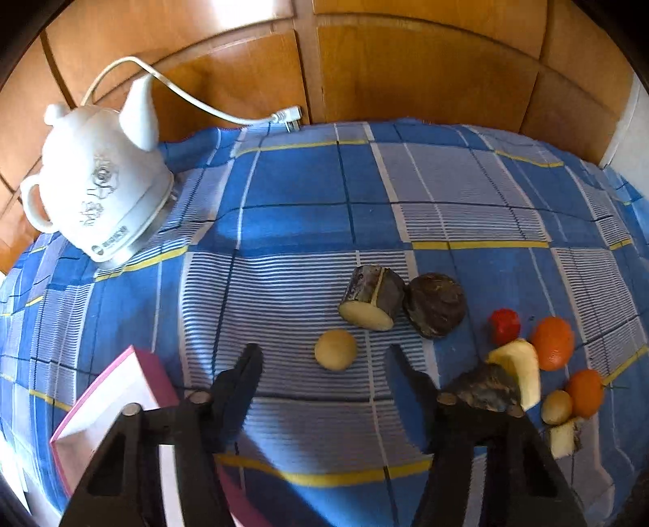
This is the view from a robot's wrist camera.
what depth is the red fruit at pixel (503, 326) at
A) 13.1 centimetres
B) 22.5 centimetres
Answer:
A
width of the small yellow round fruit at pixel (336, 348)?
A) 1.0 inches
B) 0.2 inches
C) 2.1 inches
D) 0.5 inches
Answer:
A
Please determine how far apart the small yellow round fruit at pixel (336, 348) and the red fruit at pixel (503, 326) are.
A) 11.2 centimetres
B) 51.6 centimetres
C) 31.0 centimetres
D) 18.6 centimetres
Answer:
A
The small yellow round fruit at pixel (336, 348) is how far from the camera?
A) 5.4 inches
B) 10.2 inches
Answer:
A
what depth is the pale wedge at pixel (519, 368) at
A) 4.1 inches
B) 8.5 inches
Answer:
A
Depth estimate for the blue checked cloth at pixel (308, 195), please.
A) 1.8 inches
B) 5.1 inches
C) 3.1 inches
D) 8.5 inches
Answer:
D
